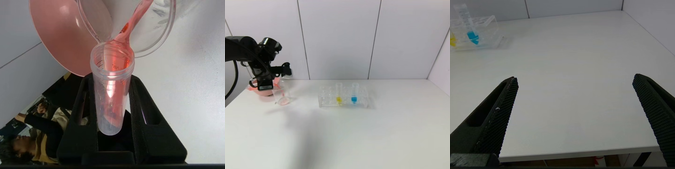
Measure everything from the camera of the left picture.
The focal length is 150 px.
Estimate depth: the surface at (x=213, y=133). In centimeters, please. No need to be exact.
~28 cm

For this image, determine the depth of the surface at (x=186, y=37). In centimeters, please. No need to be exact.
~20 cm

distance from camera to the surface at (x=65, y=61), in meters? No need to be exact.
~0.29 m

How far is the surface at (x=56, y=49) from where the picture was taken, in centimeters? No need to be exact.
~29 cm

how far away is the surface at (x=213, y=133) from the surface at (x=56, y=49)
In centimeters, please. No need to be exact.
~33 cm

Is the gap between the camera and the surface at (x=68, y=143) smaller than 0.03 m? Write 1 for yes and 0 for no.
0

